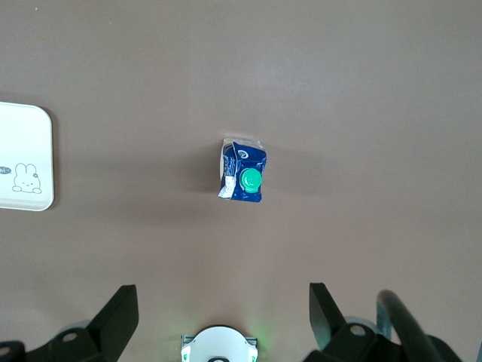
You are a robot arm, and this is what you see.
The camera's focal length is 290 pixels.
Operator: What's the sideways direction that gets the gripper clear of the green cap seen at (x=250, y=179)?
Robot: left
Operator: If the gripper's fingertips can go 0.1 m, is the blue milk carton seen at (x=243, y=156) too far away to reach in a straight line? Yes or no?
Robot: yes
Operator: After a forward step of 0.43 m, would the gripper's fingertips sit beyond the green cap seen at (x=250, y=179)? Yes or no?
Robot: yes
